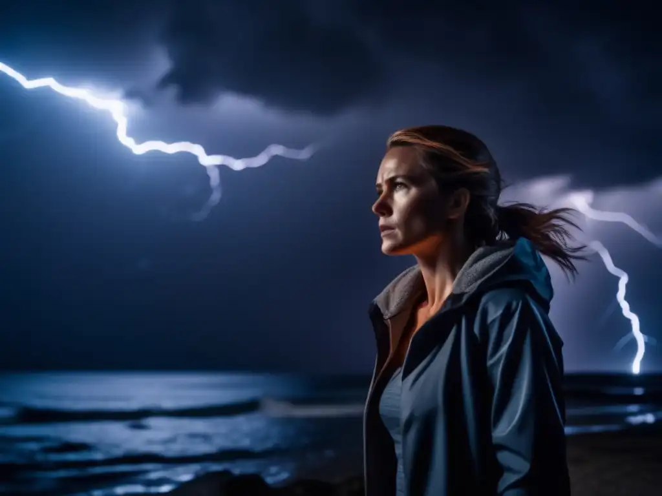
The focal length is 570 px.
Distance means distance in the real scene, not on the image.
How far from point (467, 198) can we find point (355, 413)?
70.5 feet

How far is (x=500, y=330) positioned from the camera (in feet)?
4.41

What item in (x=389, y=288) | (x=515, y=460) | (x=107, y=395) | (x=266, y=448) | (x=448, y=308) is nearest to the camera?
(x=515, y=460)

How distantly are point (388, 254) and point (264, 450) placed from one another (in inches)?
469

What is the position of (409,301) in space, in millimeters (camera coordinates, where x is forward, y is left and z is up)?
(1937, -268, -184)

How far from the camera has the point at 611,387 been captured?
139 ft

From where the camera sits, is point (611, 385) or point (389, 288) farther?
point (611, 385)

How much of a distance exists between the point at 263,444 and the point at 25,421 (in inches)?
457

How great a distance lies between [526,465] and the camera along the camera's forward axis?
1201 mm

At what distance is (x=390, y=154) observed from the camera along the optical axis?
172 centimetres

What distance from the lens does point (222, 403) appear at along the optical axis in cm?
2834

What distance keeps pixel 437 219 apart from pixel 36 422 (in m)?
21.9

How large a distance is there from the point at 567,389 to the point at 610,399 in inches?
405

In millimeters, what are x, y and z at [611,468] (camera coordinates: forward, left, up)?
(7594, -3759, -2954)

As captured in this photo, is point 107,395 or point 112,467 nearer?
point 112,467

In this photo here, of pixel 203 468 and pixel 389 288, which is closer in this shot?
pixel 389 288

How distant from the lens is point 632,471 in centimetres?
741

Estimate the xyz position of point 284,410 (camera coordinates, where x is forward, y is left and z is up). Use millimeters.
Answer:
(25812, 2132, -7395)

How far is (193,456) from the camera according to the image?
38.9 ft

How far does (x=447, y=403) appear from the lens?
1390 millimetres

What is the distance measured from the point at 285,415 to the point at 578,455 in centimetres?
1520

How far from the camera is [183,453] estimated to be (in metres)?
12.5

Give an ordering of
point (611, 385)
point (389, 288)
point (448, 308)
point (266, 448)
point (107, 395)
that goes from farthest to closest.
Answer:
point (611, 385), point (107, 395), point (266, 448), point (389, 288), point (448, 308)
